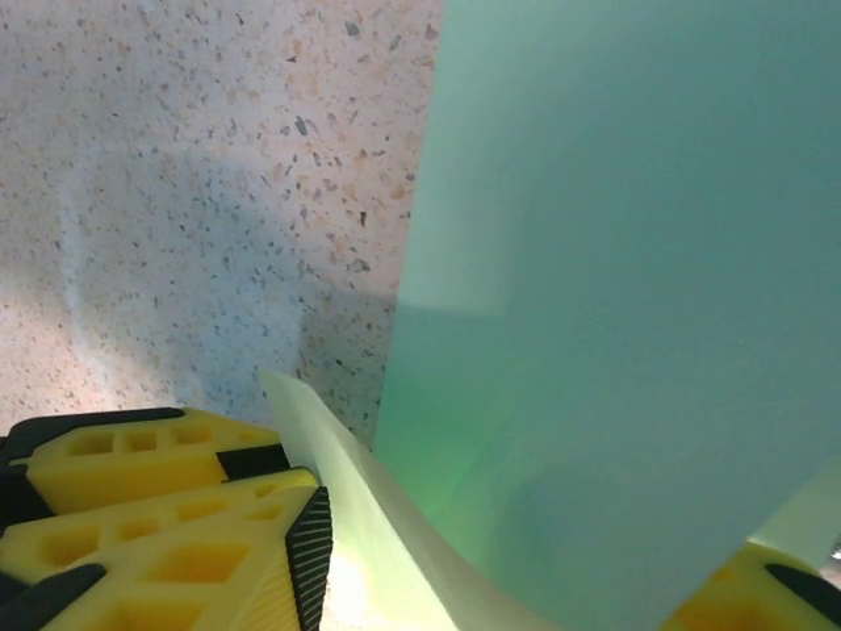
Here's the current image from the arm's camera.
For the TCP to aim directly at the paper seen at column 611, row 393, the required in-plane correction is 36mm to the right and 15mm up.
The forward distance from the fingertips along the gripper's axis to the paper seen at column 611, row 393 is 16mm.
